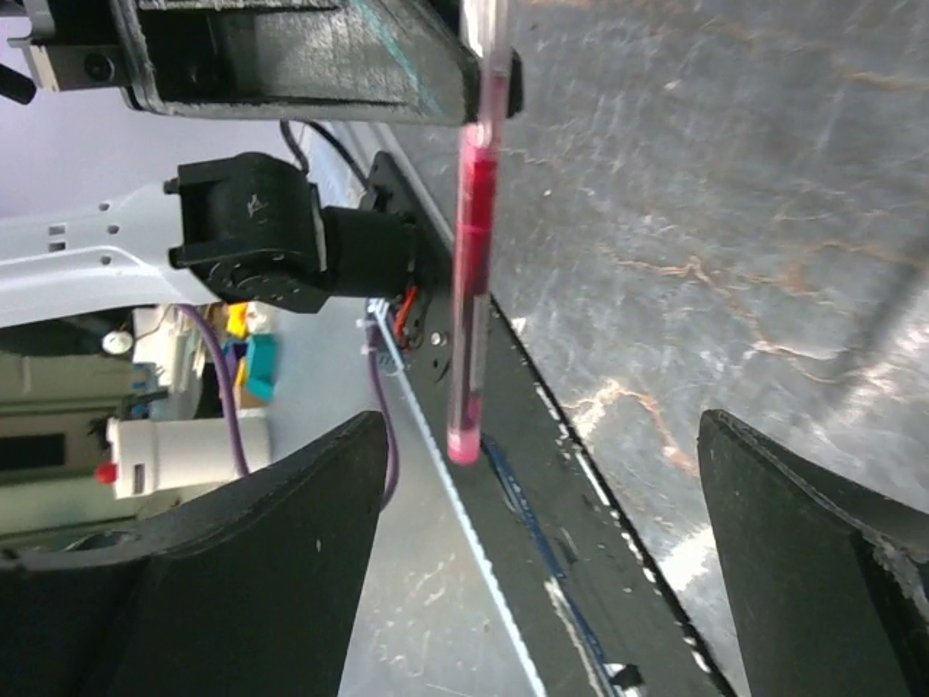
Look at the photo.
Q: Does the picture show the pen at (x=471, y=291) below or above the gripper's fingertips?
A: above
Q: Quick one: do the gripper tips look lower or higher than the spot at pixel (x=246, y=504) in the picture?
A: higher
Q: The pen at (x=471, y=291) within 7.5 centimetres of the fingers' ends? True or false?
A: true
